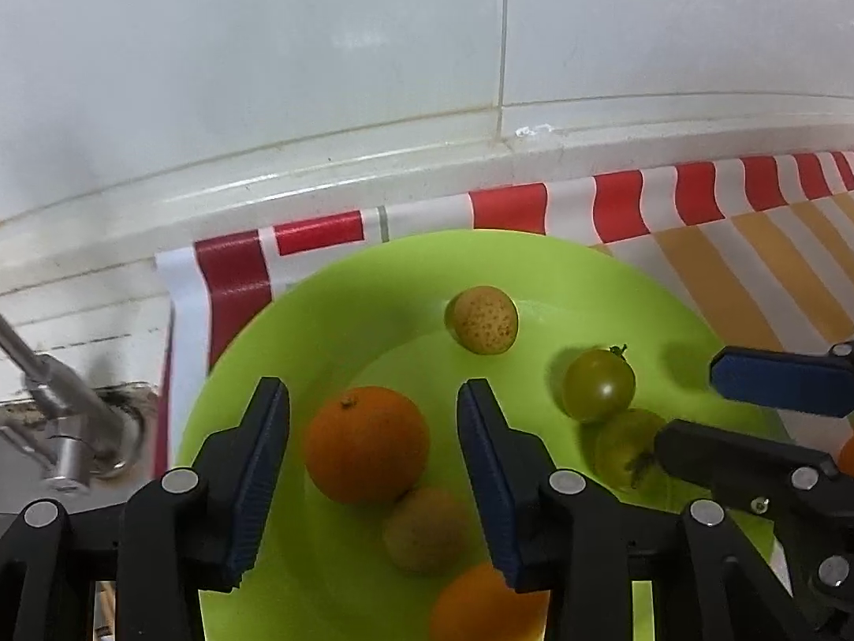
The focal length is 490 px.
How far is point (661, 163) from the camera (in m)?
0.25
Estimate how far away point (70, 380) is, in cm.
16.5
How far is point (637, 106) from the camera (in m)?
0.23
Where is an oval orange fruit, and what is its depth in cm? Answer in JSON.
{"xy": [367, 442], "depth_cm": 13.1}
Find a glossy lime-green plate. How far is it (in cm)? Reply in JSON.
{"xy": [323, 631], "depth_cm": 11.7}
